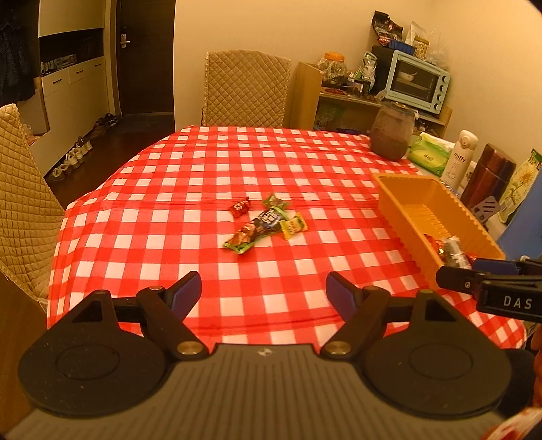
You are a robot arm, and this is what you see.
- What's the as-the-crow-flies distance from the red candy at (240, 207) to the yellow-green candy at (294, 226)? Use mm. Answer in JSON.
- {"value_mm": 94}
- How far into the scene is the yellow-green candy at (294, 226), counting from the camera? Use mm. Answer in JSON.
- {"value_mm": 395}
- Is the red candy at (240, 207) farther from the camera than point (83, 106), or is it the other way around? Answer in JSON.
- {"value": "point (83, 106)"}
